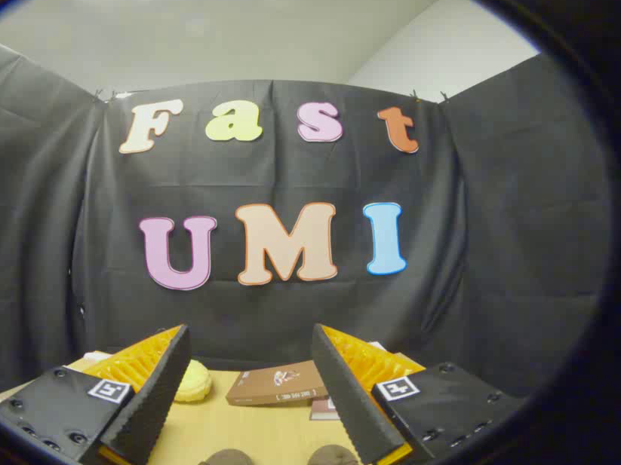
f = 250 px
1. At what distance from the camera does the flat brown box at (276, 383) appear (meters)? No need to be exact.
0.51 m or so.
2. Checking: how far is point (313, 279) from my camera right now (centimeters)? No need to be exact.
Depth: 86 cm.
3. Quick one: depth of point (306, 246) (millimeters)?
Depth: 870 mm.
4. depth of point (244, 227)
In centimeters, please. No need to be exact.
Somewhere near 84 cm.
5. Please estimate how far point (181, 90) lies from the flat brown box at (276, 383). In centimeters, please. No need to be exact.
Close to 141 cm.
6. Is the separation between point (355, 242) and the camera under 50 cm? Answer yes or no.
no
